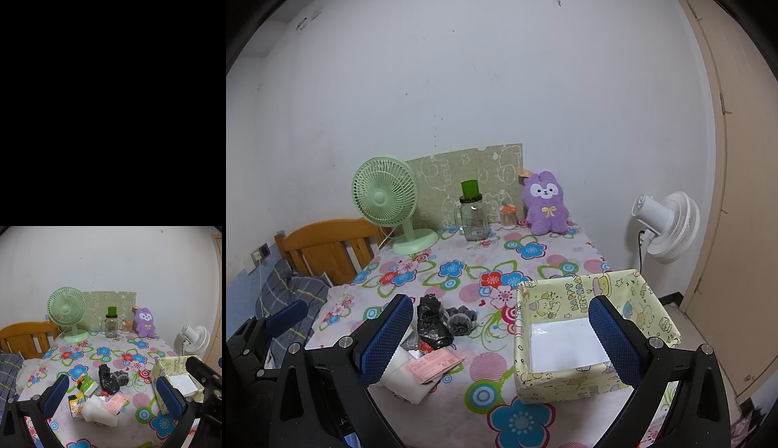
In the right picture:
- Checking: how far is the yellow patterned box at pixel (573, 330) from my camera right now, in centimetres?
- 30.6 cm
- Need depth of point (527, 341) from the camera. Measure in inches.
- 9.6 in
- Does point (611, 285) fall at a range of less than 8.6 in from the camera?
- no
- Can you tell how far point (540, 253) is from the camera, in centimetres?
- 55.9 cm
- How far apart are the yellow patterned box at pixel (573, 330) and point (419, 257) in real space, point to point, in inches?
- 19.4 in
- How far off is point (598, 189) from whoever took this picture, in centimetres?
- 74.7 cm
